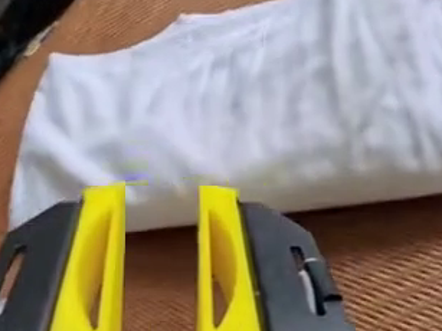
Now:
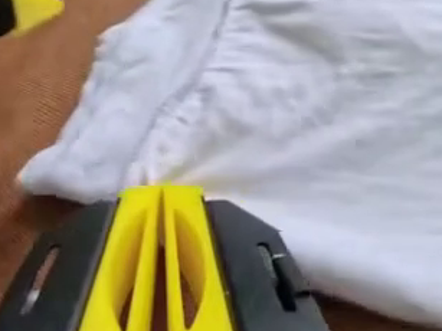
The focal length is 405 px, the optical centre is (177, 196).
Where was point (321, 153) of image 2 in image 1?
out of view
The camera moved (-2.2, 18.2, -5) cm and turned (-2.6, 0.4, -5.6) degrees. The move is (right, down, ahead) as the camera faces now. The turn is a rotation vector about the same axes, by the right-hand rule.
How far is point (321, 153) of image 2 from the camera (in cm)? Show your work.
Match in image 1: out of view, so can't triangulate
Estimated depth ≈ 23.4 cm
